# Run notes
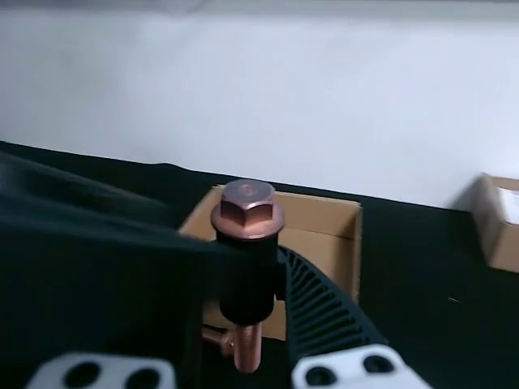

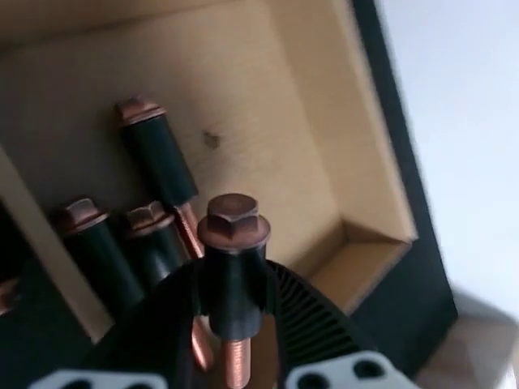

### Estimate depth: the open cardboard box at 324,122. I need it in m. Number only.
0.206

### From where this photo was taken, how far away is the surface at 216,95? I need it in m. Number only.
0.170

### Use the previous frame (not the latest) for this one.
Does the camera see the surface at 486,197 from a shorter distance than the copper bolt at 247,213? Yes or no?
no

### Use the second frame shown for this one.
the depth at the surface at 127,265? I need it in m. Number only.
0.140

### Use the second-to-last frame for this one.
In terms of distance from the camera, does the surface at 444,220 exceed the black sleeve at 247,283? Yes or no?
yes

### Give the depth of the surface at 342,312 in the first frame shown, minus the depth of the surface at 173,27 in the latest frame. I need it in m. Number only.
-0.066

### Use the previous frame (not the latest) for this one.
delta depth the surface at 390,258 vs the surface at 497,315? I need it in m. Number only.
0.063

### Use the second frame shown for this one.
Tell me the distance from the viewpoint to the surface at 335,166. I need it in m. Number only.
0.213

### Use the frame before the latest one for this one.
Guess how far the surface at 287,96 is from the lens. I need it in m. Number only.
0.446

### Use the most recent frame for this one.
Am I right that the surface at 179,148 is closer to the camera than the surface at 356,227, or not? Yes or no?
yes

